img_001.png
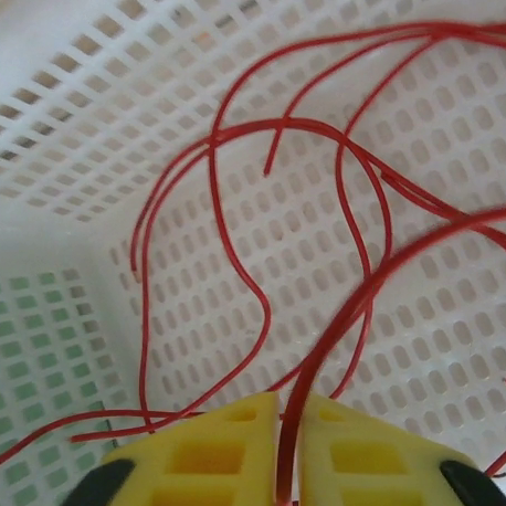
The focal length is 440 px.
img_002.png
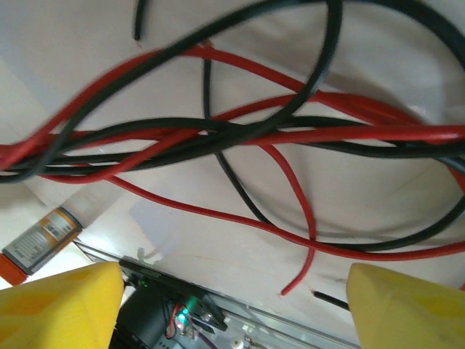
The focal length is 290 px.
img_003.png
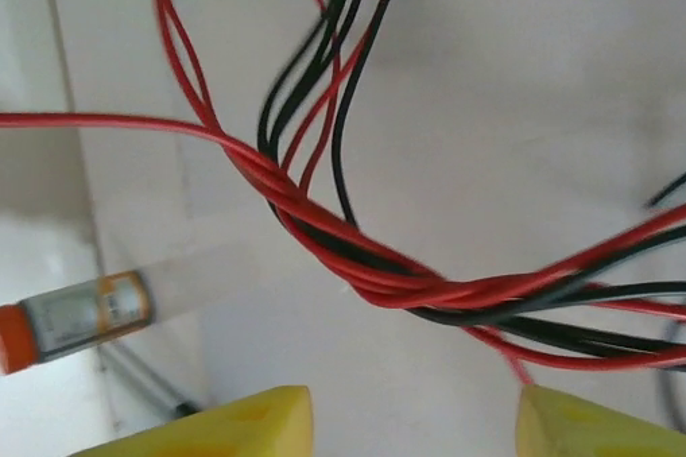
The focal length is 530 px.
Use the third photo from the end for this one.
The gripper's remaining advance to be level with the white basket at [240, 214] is 13.6 cm.
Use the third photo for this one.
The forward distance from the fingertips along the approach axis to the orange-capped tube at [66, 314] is 26.0 cm.
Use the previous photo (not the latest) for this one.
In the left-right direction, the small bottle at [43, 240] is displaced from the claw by 26.2 cm to the left.
